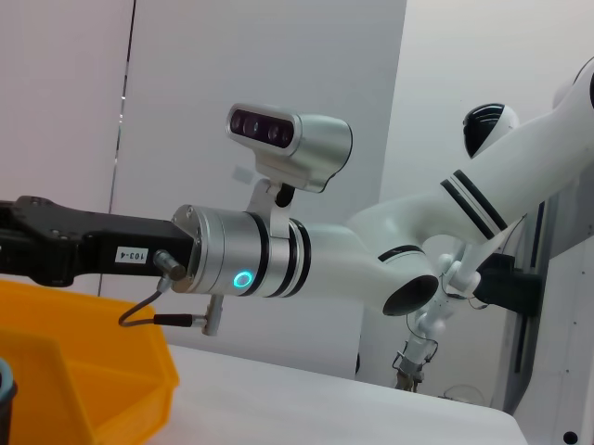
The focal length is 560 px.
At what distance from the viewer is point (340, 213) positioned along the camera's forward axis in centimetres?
81.7

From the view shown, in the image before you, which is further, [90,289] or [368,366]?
[368,366]

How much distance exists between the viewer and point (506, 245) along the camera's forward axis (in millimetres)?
2008

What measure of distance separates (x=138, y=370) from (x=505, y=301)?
1.695m

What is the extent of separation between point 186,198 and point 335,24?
1.100 feet

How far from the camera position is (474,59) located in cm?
220.2

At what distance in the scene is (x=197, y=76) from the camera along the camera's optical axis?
2.775ft

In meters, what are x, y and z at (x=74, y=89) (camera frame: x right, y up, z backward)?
(-0.281, 0.177, -0.744)

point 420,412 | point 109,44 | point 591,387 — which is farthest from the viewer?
point 591,387

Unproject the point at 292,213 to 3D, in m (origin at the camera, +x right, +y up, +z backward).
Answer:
(0.003, 0.016, -0.828)

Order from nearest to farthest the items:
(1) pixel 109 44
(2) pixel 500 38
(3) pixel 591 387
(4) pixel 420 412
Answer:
(4) pixel 420 412 < (1) pixel 109 44 < (3) pixel 591 387 < (2) pixel 500 38

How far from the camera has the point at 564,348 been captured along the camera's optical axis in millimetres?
1850

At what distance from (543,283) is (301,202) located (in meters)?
1.367

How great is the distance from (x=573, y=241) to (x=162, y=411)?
1.718 m

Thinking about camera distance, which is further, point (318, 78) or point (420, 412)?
point (318, 78)

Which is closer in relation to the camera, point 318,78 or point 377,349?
point 318,78

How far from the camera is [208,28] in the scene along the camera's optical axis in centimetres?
84.4

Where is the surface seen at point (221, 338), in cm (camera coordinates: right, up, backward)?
(-10.2, -16.8, -83.2)

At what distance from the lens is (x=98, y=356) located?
0.502m

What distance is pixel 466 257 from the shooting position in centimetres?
186.5

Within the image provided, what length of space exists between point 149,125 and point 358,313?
418 mm

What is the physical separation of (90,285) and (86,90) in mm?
284

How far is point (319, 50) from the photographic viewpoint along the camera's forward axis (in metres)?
0.823
